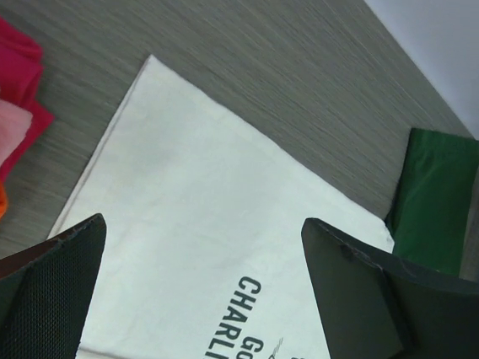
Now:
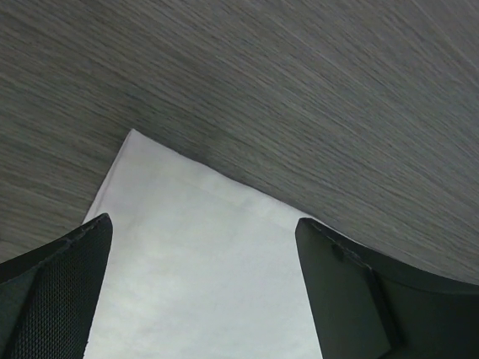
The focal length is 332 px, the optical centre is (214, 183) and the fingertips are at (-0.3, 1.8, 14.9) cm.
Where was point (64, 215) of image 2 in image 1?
[101, 107]
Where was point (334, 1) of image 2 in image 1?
out of view
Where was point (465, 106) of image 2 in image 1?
[362, 75]
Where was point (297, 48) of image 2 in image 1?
[252, 19]
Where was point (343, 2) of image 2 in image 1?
out of view
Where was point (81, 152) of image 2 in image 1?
[115, 66]
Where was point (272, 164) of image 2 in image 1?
[237, 94]
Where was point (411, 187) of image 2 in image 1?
[331, 126]
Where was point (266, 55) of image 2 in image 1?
[232, 20]
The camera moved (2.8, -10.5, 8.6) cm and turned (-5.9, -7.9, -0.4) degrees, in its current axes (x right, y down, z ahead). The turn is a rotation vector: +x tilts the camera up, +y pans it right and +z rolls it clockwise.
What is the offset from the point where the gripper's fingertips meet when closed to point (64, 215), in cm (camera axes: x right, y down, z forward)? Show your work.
In image 1: (101, 107)
Lens distortion: small
Corrected for the turn = (101, 107) rotated by (5.9, 7.9, 0.4) degrees = (148, 73)
Disparity in y = 73 - 215 = -142 px
Pixels from centre = 73 - 183 = -110 px
Depth = (focal length * move down - pixels from centre * move ahead) / disparity = (332 * (-10.5) - (-110) * 8.6) / (-142) = (-3486 - (-946)) / (-142) = -2540 / (-142) = 17.9 cm
Right of the camera = (x - centre x) * depth / focal length = (64 - 214) * 17.9 / 332 = -8.1 cm
Down from the camera = (y - centre y) * depth / focal length = (215 - 183) * 17.9 / 332 = 1.7 cm
From the fingertips = (right, down, depth) - fingertips = (-8.1, 1.7, 17.9) - (-0.3, 1.8, 14.9) = (-7.8, -0.1, 3.0) cm
Is that point where the fingertips would close? no
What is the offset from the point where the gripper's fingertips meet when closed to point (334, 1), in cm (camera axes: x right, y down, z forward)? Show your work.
In image 1: out of view, so can't triangulate
Depth ≈ 20.5 cm
Right of the camera ≈ 7.5 cm
Down from the camera ≈ -11.4 cm
From the fingertips = (right, down, depth) - fingertips = (7.5, -11.4, 20.5) - (-0.3, 1.8, 14.9) = (7.8, -13.2, 5.6) cm
Is that point where the fingertips would close? no
